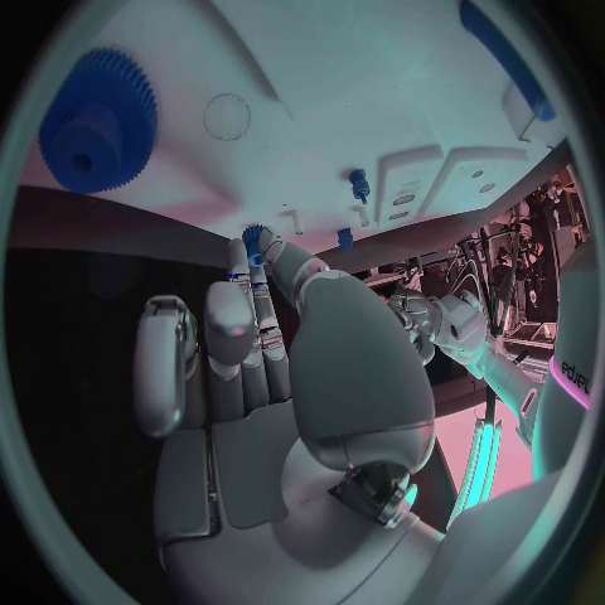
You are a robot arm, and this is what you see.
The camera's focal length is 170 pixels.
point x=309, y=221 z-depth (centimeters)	18.1
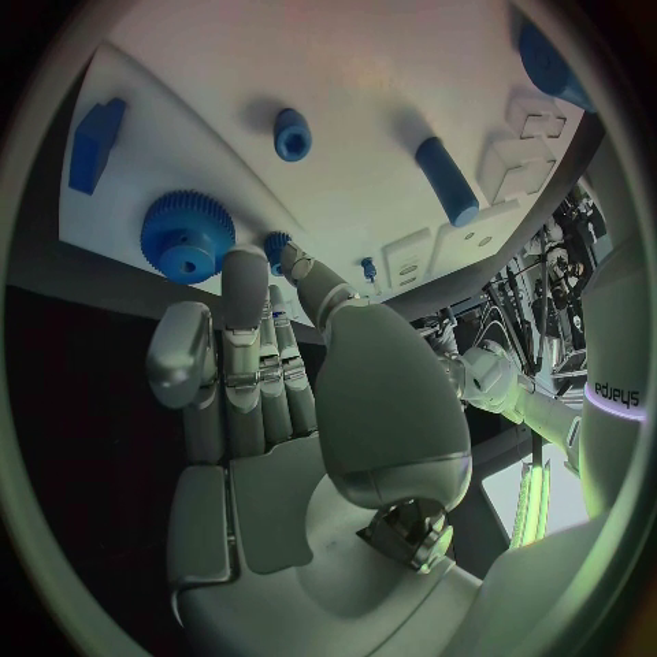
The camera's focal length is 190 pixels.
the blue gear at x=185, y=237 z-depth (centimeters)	7.8
